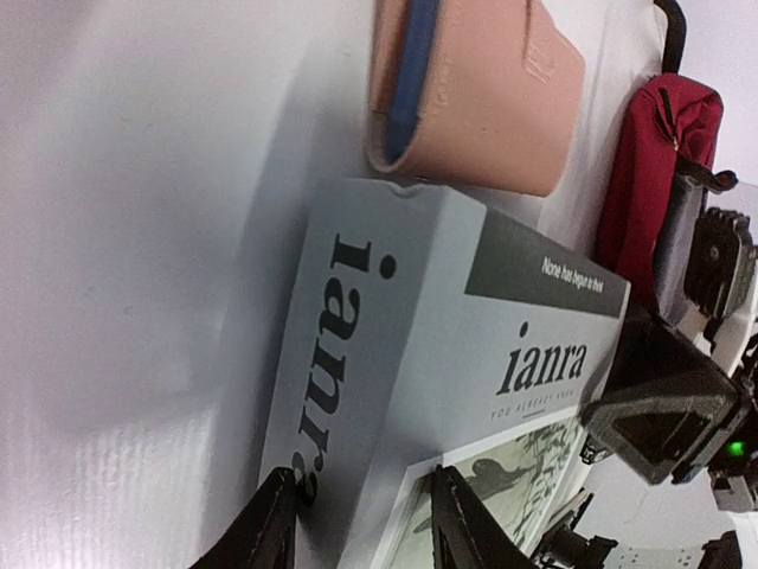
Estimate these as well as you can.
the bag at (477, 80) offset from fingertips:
1 inch right; 4 inches up; 2 inches forward.
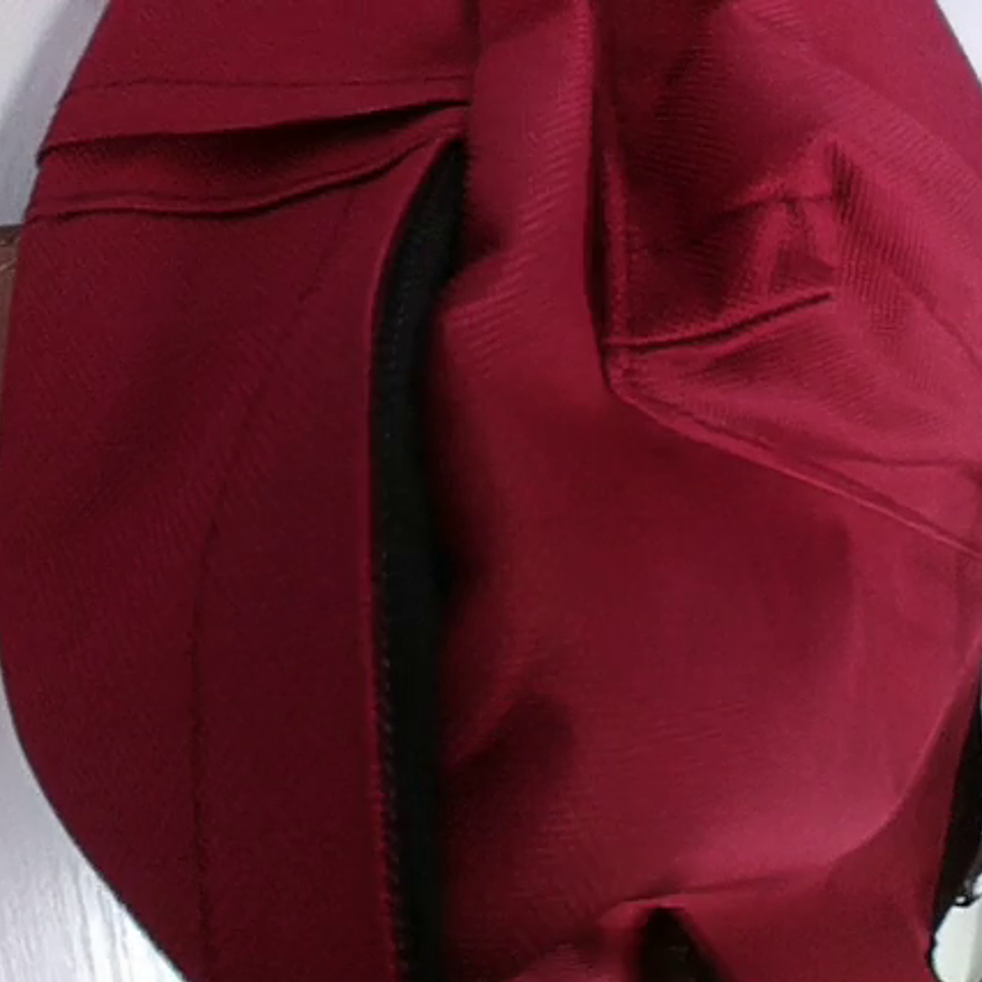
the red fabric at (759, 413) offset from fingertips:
1 inch right; 2 inches up; 2 inches forward.
